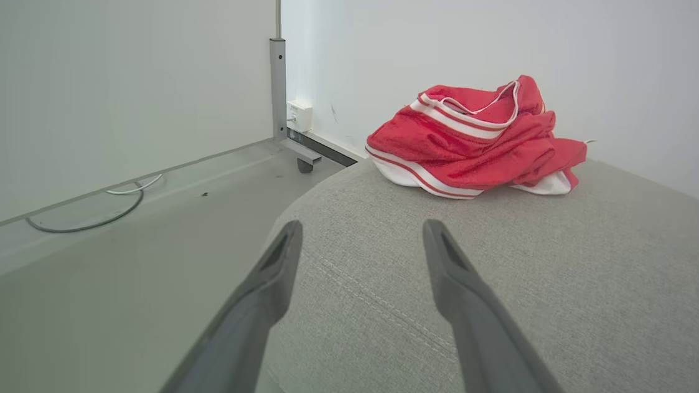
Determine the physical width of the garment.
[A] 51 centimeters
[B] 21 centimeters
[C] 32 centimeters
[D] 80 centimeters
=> B
